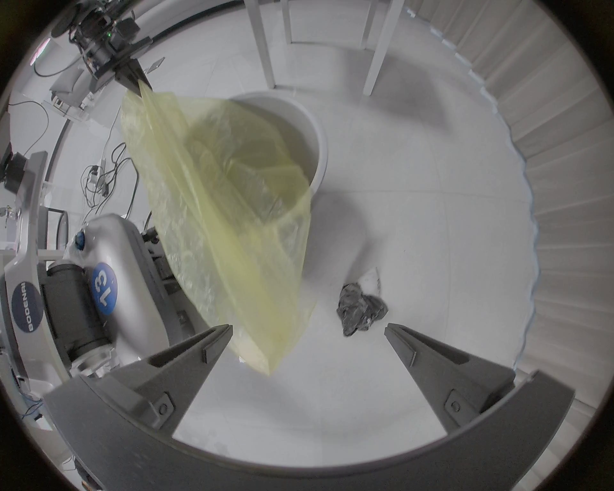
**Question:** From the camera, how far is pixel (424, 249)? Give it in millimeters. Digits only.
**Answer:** 413

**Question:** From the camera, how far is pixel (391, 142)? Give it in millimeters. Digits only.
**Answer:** 422

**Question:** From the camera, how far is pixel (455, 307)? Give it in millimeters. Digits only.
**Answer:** 404

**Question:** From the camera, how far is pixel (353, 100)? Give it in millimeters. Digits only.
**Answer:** 429

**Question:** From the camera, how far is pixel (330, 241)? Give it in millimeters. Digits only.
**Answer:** 421

